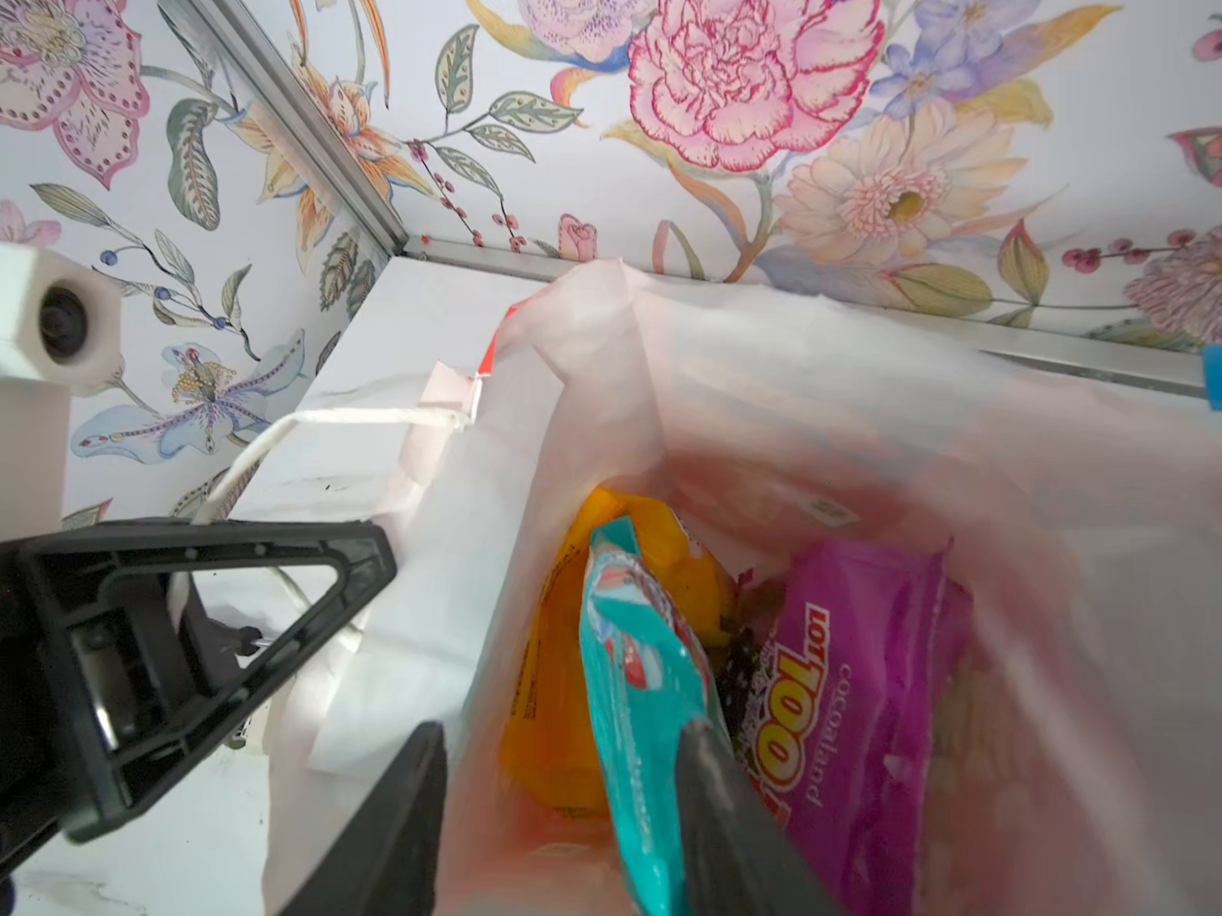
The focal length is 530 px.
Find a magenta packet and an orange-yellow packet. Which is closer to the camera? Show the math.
Magenta packet: pixel (851, 668), depth ≈ 18.1 cm
Orange-yellow packet: pixel (551, 760), depth ≈ 22.6 cm
Compare the depths: 18.1 < 22.6
Closer to the camera: magenta packet
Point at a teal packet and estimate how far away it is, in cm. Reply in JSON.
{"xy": [650, 691], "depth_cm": 11.8}
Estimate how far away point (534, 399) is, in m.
0.179
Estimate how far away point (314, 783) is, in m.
0.139
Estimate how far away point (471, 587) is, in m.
0.165
